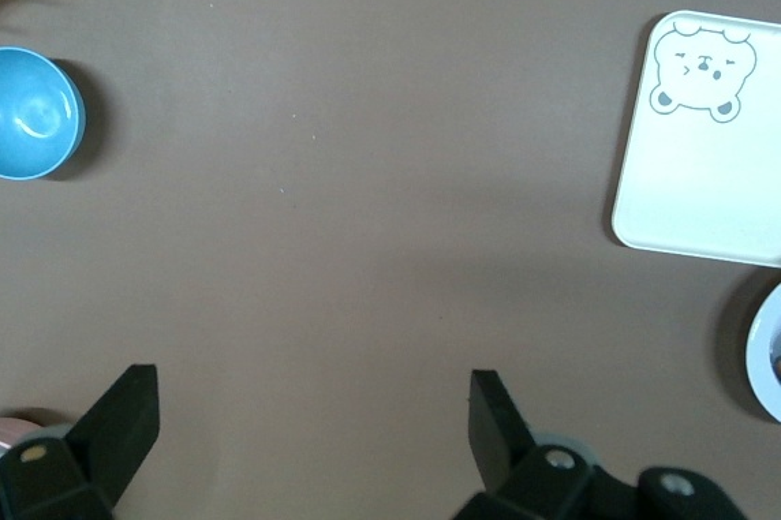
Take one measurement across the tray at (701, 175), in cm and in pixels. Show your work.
Actual span ≈ 27.1 cm
Opposite edges: (694, 256), (726, 16)
Span in the image = sqrt((726 - 694)^2 + (256 - 16)^2) = 242 px
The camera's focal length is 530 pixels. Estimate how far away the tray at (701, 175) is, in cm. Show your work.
Depth = focal length * actual span / span in the image = 530 * 27.1 / 242 = 59.4 cm
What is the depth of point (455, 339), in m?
0.628
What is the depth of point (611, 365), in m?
0.634
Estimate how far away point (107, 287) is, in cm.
61.8
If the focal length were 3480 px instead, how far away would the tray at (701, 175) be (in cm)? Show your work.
Depth = focal length * actual span / span in the image = 3480 * 27.1 / 242 = 389.7 cm
